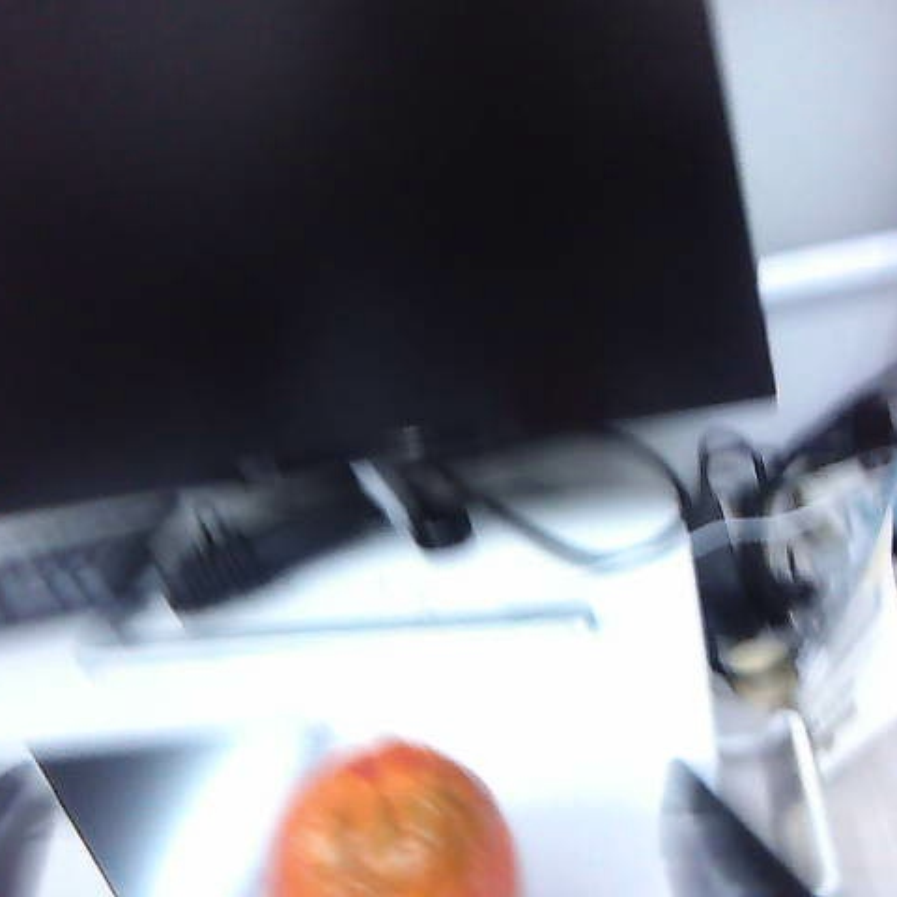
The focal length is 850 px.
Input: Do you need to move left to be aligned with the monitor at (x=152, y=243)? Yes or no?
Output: yes
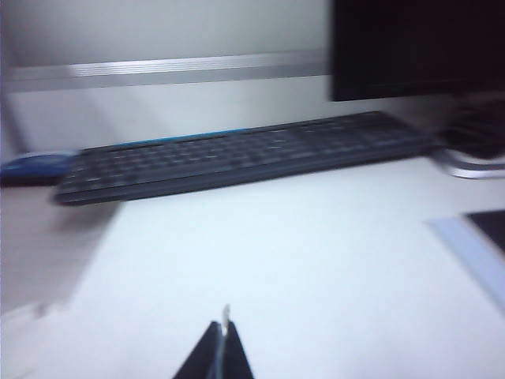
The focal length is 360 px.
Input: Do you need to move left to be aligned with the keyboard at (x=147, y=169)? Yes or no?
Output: yes
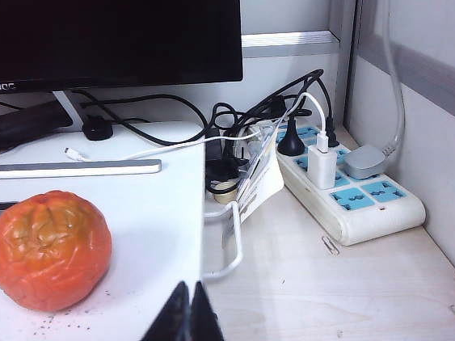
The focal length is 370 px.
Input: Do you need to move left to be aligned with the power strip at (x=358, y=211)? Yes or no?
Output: no
